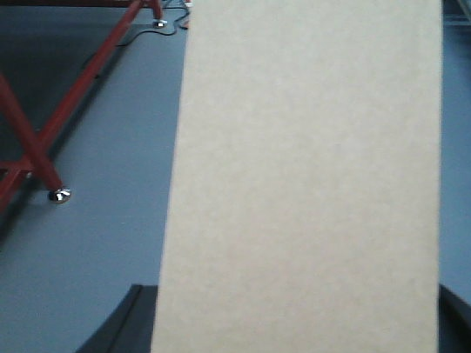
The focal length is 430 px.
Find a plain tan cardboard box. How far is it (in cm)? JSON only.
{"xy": [305, 200], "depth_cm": 7.9}
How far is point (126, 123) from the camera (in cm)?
156.4
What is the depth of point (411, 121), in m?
0.08
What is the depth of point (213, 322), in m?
0.08
